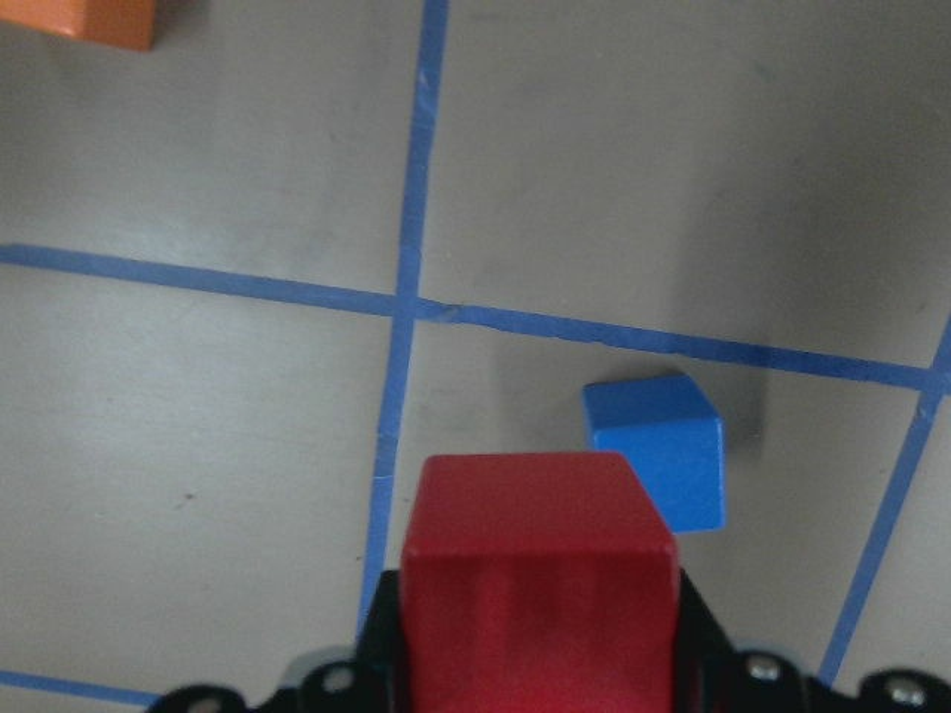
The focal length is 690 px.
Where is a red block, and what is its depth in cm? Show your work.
Location: (540, 580)
Edges: (401, 583), (678, 583)
Size in the image = 678 - 401 = 277 px
True size ~ 4.9 cm
Depth = focal length * true size / size in the image = 690 * 4.9 / 277 = 12.2 cm
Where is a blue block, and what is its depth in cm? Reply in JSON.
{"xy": [659, 422], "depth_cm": 26.0}
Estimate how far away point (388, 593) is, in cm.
14.2
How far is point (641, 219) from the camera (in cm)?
28.5
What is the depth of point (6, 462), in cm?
33.0
